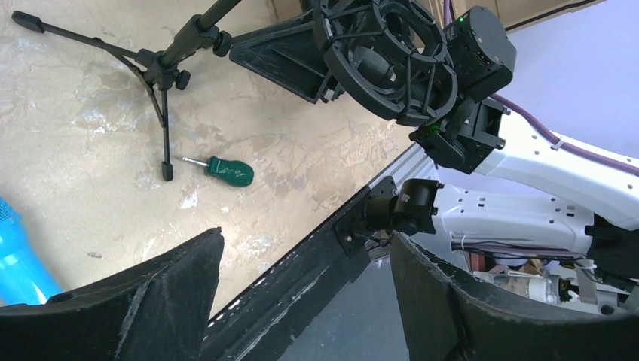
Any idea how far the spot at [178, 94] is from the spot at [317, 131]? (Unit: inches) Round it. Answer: 9
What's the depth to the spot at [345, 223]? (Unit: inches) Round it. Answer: 22
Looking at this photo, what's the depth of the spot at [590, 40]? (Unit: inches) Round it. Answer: 21
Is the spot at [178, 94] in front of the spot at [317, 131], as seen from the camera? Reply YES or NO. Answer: YES
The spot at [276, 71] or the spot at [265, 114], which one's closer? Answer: spot at [276, 71]
